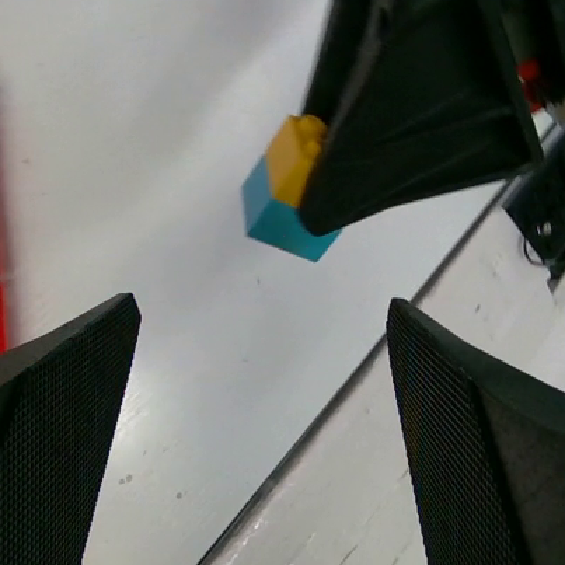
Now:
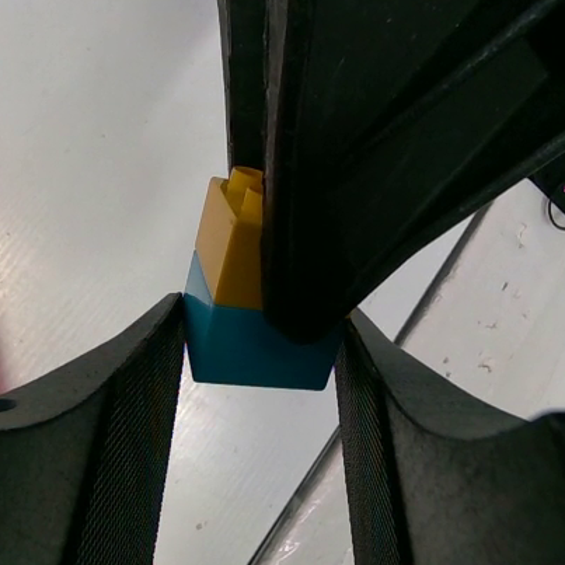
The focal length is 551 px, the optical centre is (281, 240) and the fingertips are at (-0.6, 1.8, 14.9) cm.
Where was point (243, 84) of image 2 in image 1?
[332, 66]
